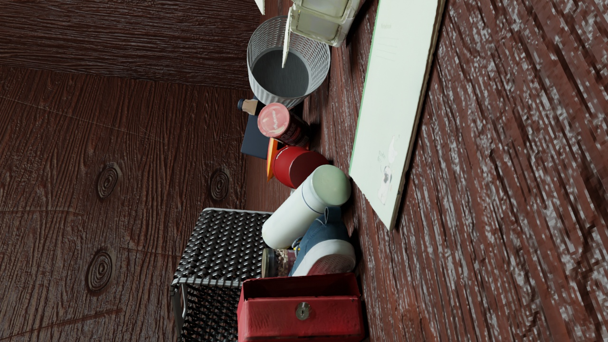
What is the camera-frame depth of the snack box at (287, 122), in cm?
91.8
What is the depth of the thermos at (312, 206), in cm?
72.0
